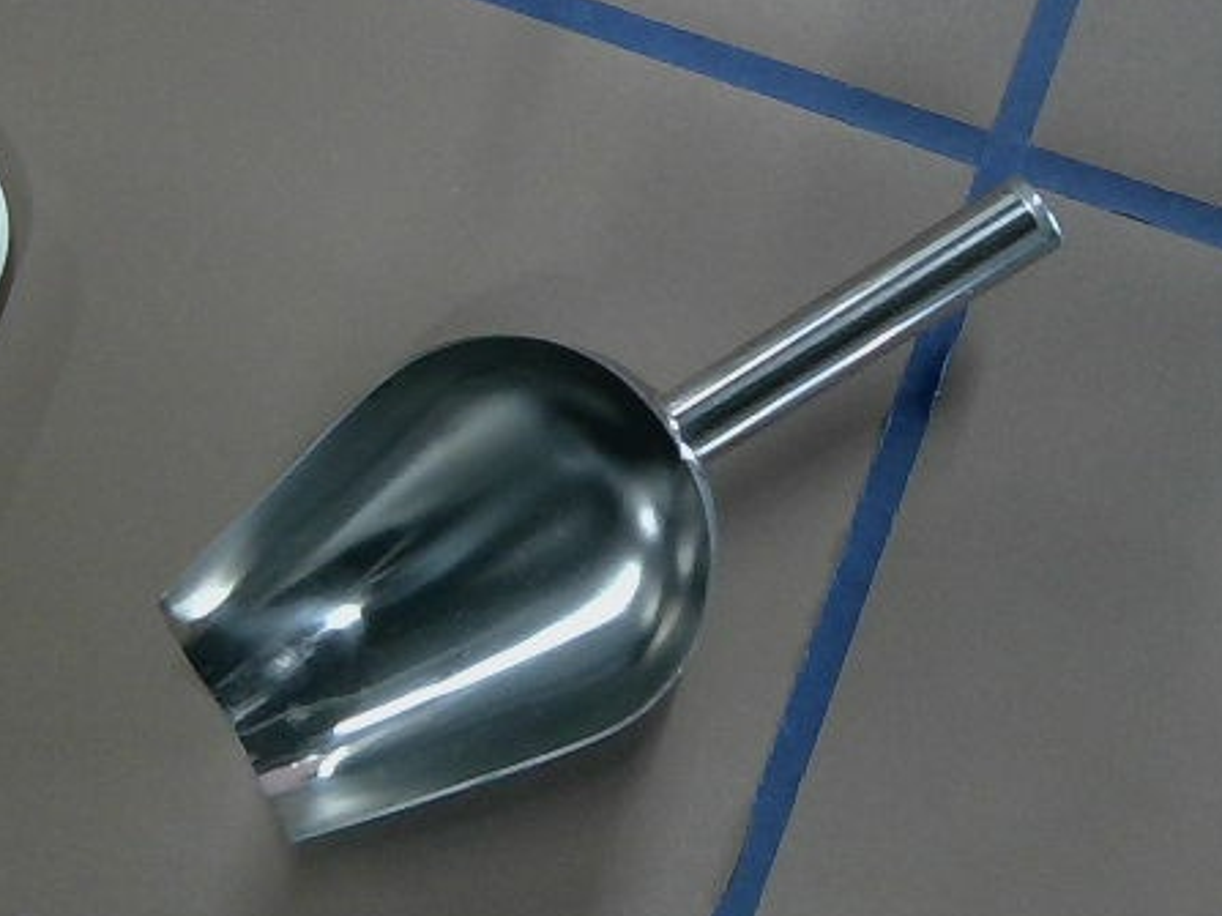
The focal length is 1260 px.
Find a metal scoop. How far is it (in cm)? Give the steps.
Location: (460, 594)
Opposite edges: (225, 711), (1060, 232)
Apparent size = √((1060 - 225)² + (711 - 232)²) = 963 px
Real size ≈ 23.9 cm
Depth = focal length × real size / apparent size = 1260 × 23.9 / 963 = 31.3 cm
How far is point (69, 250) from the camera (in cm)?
34.7
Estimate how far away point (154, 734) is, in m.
0.335
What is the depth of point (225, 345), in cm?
34.2
